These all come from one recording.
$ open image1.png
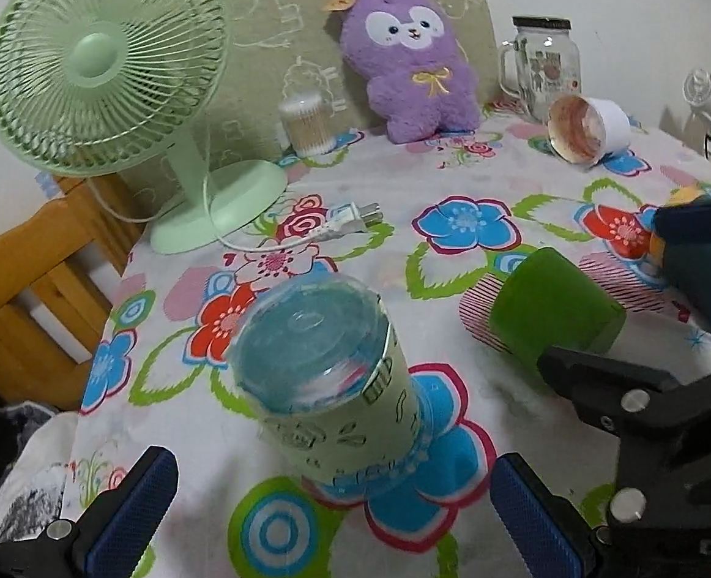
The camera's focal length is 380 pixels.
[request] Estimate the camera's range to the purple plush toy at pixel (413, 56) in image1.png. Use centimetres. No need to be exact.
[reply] 36
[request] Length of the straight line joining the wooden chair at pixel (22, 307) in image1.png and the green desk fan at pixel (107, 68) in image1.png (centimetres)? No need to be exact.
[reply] 52
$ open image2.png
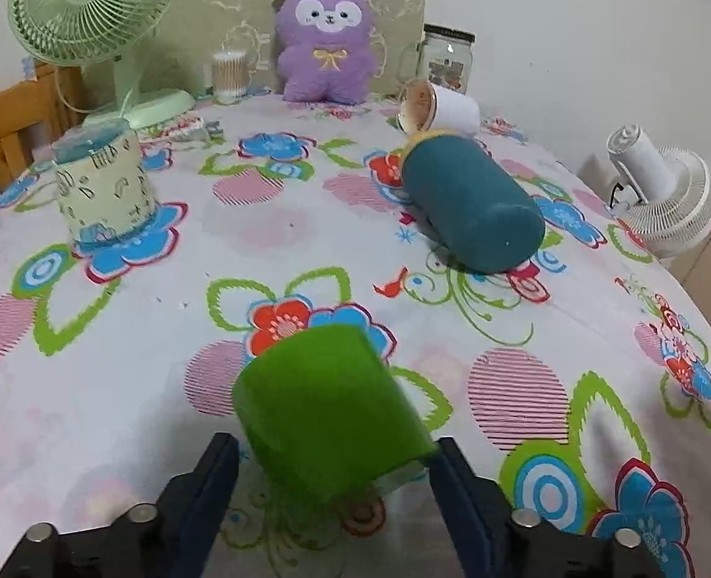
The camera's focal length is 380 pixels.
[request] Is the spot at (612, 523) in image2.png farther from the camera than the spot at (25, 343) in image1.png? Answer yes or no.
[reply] no
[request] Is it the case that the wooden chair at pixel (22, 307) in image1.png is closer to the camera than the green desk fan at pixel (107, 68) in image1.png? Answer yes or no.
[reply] no
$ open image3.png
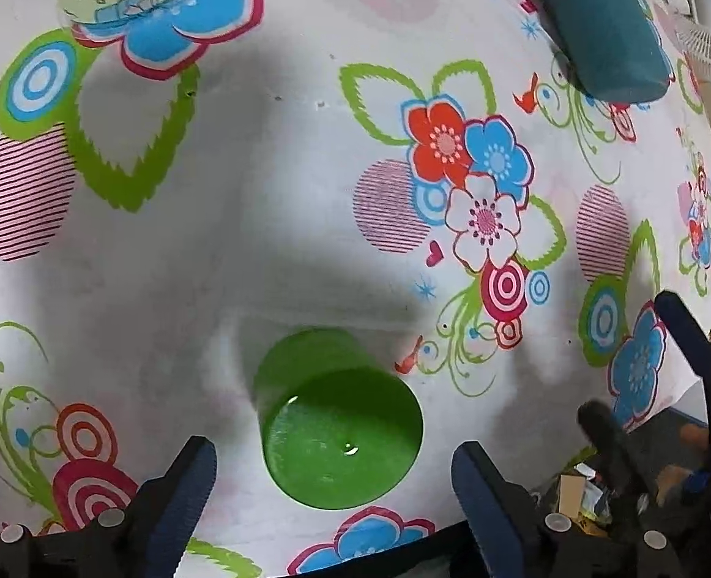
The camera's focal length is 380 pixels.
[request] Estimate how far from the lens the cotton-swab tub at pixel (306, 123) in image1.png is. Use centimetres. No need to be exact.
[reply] 42
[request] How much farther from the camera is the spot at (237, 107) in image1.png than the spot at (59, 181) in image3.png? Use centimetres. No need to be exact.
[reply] 32
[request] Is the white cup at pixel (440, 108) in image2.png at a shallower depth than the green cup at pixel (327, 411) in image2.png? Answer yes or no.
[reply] no
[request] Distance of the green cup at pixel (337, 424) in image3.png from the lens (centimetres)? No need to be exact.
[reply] 10
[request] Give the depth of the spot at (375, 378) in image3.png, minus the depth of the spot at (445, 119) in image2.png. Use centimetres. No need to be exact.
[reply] -27
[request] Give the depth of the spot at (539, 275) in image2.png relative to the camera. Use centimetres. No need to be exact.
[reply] 24
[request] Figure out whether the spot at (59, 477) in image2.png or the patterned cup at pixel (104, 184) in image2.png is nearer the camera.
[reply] spot at (59, 477) in image2.png
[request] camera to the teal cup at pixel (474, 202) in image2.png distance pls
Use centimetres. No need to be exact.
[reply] 20
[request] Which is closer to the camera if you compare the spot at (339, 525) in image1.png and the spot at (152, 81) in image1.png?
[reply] spot at (339, 525) in image1.png
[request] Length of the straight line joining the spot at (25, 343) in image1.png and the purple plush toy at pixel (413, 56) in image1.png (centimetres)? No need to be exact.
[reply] 76
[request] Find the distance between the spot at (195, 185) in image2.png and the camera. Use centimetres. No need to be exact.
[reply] 27
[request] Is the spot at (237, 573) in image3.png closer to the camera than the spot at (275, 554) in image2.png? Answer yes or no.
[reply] no
